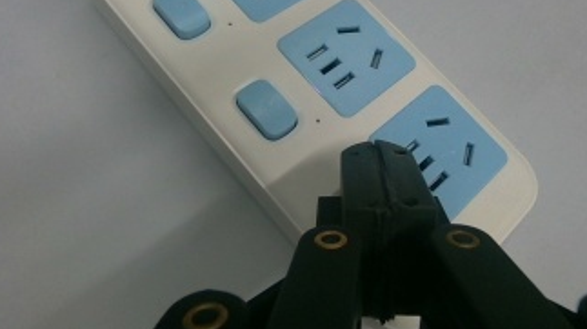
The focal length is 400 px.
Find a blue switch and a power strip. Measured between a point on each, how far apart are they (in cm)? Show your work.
Blue switch: at (268, 109), depth ≈ 11.4 cm
Power strip: at (289, 69), depth ≈ 12.1 cm
Difference across the image ≈ 1.4 cm
Depth difference = 12.1 - 11.4 = 0.7 cm
Straight-line distance = √(difference across the image² + depth difference²) = √(1.4² + 0.7²) = 1.6 cm
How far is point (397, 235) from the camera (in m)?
0.077
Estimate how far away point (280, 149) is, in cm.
11.2
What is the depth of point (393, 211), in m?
0.076
